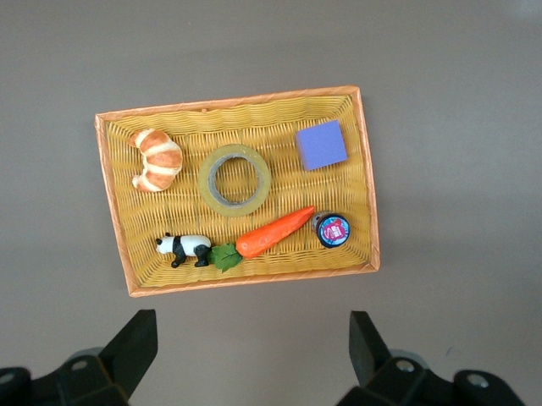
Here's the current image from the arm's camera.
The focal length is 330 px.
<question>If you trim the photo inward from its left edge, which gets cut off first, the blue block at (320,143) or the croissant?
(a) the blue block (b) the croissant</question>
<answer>(b)</answer>
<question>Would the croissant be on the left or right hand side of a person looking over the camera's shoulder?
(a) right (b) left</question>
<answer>(b)</answer>
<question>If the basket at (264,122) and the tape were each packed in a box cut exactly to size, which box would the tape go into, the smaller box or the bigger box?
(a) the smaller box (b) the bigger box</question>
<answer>(a)</answer>
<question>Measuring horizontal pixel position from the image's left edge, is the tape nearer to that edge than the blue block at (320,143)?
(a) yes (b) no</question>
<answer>(a)</answer>
